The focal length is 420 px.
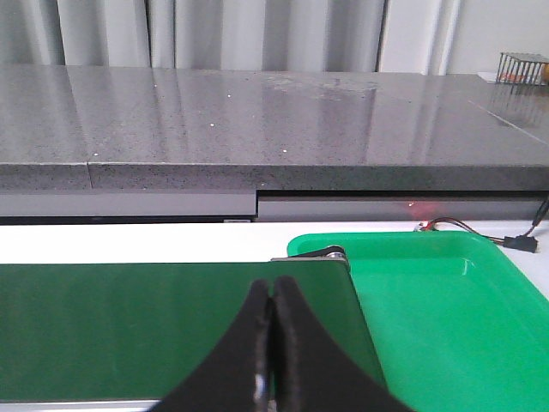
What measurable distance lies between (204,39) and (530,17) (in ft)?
2.746

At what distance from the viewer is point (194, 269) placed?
406 millimetres

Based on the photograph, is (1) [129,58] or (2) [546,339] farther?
(1) [129,58]

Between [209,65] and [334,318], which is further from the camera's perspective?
[209,65]

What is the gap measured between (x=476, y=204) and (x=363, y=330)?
373mm

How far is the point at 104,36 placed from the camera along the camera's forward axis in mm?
1056

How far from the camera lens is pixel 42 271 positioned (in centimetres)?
39.3

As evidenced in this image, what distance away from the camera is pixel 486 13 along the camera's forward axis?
3.547 ft

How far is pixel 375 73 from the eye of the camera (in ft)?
3.670

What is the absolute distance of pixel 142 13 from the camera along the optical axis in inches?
40.11

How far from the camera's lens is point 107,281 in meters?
0.384

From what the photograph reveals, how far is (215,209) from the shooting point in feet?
1.982

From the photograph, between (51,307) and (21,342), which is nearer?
(21,342)

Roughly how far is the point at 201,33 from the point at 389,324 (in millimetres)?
875

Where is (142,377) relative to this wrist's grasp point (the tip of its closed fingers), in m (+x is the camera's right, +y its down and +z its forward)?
(-0.093, 0.095, 0.181)

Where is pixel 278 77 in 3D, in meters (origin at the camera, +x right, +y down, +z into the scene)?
(0.016, -0.289, 1.034)

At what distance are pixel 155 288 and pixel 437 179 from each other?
16.25 inches

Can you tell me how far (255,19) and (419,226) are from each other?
0.686 metres

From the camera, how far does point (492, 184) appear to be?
23.73 inches

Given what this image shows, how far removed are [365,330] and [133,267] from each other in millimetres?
221

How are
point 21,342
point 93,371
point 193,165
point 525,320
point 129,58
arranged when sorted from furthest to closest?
point 129,58 → point 193,165 → point 525,320 → point 21,342 → point 93,371

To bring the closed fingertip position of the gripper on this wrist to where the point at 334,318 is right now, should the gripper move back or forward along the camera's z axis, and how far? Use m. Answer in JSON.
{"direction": "forward", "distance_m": 0.236}

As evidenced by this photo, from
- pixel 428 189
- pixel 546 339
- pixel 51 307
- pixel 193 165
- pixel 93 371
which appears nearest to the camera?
pixel 93 371

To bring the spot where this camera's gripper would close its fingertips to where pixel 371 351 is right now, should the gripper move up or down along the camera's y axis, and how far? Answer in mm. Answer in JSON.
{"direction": "down", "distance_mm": 87}

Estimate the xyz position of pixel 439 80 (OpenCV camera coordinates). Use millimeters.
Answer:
(423, -292, 1073)

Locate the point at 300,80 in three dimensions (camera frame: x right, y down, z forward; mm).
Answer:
(69, -278, 1016)

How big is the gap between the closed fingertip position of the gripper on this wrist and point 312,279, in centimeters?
28.6
